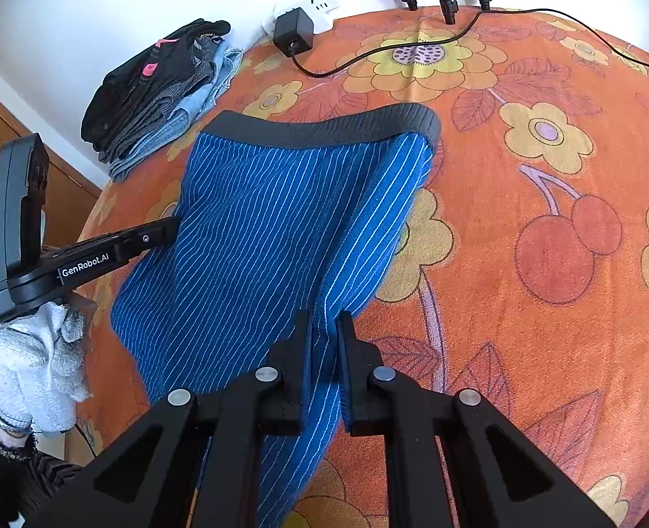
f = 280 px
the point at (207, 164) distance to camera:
19.9 centimeters
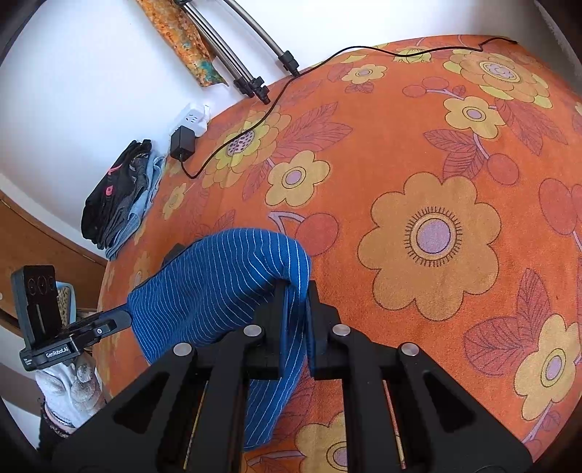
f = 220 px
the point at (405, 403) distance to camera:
4.7 centimeters
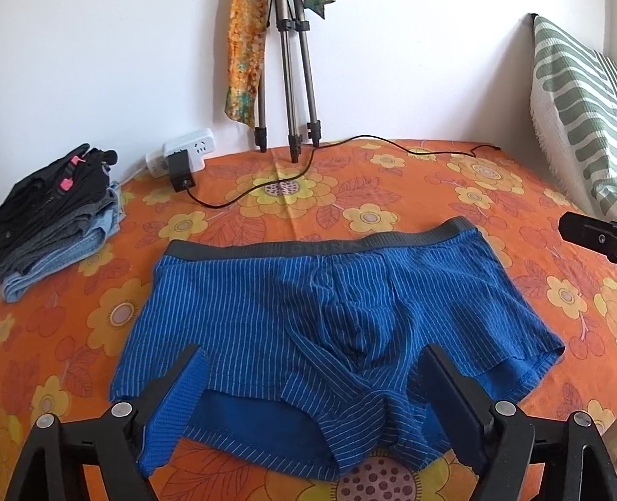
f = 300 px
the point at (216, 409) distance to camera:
19.6 centimeters
